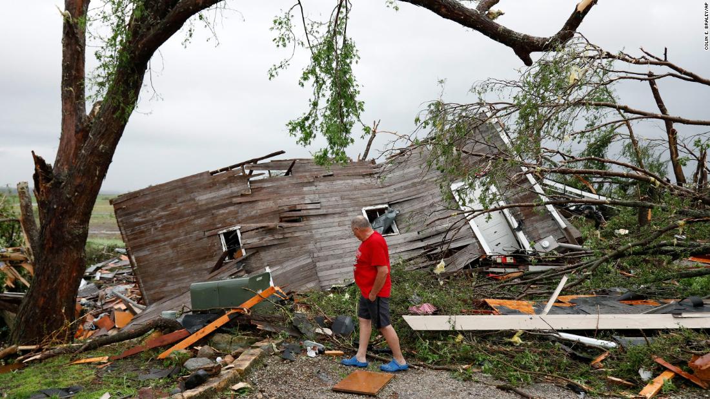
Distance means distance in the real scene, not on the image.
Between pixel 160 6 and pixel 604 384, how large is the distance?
830cm

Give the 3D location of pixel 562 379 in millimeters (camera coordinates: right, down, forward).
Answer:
(2274, 1973, 5160)

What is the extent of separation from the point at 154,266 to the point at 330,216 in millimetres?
4350

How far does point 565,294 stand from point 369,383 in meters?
4.23

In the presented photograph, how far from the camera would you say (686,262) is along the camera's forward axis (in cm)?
972

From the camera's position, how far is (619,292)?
755 cm

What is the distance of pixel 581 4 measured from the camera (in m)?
7.02

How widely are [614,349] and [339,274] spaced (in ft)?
22.4

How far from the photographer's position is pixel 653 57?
716 centimetres

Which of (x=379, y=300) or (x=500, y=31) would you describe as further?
(x=500, y=31)

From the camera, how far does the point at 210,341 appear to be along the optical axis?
6.39 metres

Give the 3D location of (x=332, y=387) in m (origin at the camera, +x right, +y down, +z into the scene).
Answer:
(-0.24, 2.00, 5.00)

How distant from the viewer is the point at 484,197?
7.64 m

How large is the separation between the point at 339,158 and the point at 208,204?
5.12 m

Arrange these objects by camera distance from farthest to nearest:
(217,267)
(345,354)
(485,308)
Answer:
(217,267) → (485,308) → (345,354)

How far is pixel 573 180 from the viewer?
900 cm

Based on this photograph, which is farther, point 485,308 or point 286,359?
point 485,308

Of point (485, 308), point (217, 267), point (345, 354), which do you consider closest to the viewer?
point (345, 354)

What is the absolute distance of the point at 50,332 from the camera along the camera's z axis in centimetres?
813

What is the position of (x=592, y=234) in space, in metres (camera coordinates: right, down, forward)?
(5.59, 0.82, 11.10)

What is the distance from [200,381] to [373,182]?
8770 mm

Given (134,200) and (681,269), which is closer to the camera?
(681,269)

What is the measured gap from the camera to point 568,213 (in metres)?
12.7
